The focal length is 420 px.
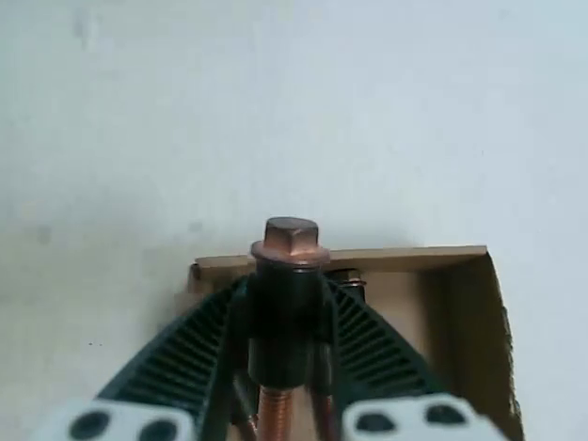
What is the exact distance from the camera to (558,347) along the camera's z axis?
27.3 cm

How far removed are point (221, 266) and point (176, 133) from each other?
0.10 m

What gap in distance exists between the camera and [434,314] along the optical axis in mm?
260

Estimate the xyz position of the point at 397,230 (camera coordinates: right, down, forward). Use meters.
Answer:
(0.067, 0.007, 0.273)

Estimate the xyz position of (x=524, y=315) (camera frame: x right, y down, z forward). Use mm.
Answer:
(150, 62, 275)

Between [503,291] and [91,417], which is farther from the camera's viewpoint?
[503,291]

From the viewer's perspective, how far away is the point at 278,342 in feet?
0.41

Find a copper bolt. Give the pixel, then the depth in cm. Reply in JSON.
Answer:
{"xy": [291, 239], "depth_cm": 11.9}

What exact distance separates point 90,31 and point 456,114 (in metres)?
0.25

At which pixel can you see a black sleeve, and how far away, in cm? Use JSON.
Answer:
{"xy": [285, 326], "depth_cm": 12.3}

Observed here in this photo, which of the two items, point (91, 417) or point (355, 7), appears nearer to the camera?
point (91, 417)

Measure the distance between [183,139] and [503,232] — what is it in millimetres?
219

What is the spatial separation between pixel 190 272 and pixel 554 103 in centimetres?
29.7

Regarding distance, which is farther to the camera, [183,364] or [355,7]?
[355,7]

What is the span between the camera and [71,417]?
74 millimetres

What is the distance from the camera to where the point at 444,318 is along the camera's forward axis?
26.2cm

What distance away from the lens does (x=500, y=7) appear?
1.123 ft

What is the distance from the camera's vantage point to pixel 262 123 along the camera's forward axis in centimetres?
27.4

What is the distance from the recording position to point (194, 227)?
9.82 inches

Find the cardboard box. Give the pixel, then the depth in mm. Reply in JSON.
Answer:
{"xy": [466, 322], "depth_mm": 249}
